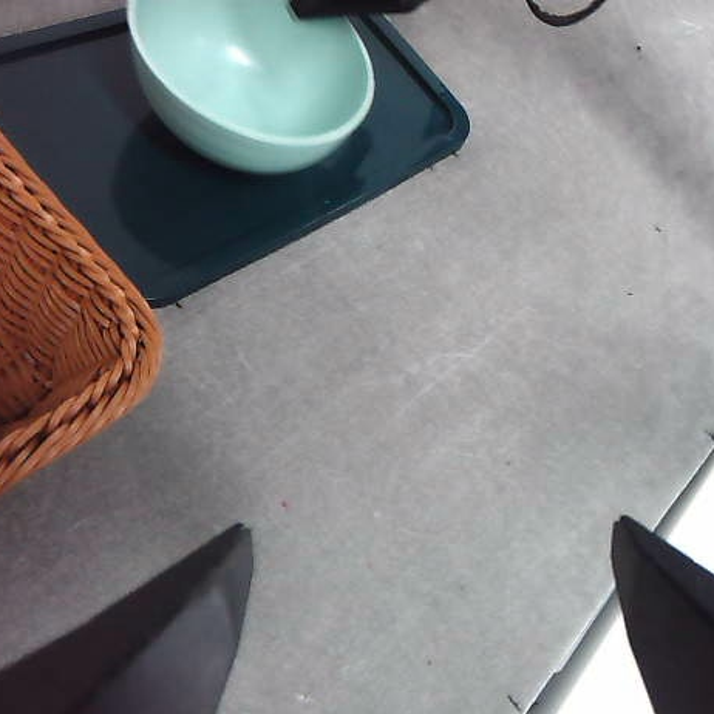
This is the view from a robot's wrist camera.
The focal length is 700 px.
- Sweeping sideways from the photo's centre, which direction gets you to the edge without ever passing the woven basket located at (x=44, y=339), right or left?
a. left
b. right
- b
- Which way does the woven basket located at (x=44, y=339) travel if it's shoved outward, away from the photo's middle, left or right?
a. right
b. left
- b
